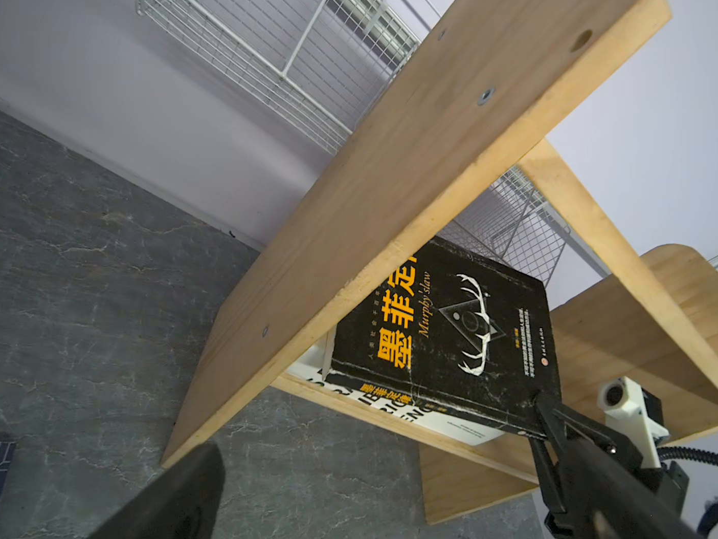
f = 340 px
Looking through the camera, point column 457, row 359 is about twenty-six centimetres away.
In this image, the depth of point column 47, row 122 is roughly fifty centimetres.
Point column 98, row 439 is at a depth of thirty-five centimetres.
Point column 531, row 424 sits twenty-seven centimetres from the camera.
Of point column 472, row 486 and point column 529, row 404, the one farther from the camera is point column 472, row 486.
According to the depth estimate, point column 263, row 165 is fifty-six centimetres from the camera.
